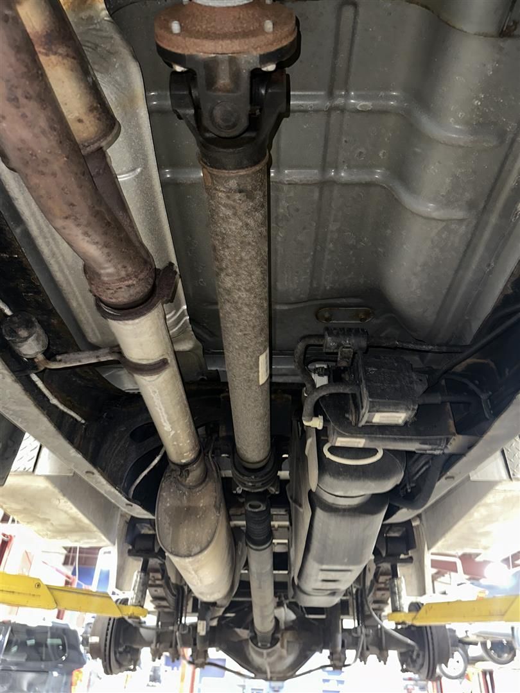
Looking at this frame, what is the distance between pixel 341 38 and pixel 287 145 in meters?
0.16

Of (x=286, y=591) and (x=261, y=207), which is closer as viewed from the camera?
(x=261, y=207)

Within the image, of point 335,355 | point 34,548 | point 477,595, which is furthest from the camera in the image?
point 34,548

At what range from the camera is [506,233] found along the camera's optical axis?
805mm

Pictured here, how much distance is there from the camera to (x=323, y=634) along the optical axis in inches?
89.0

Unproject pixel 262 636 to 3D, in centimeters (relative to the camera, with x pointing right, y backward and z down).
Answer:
(1, -217, 121)

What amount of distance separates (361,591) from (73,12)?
208 cm

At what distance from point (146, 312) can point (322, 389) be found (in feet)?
1.26

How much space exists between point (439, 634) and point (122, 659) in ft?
4.42

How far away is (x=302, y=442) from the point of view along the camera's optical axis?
47.0 inches

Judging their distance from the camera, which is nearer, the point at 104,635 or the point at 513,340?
the point at 513,340

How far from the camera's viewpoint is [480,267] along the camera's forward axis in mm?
877

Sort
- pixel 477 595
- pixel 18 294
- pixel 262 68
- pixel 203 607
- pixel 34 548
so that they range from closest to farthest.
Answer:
pixel 262 68 → pixel 18 294 → pixel 203 607 → pixel 477 595 → pixel 34 548

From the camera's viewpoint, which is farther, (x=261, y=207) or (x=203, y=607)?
(x=203, y=607)

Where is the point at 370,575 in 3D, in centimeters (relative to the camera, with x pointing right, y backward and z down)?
(42, -198, 87)

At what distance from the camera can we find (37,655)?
3.22m

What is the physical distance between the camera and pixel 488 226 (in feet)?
2.66

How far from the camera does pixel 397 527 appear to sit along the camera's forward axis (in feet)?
5.86

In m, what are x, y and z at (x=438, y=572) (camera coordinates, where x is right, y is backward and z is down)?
(1.67, -4.87, 2.13)

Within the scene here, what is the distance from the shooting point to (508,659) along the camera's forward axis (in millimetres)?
2168

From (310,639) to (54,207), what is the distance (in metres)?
2.30

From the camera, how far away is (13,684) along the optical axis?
365cm

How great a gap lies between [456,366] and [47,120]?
2.73 ft
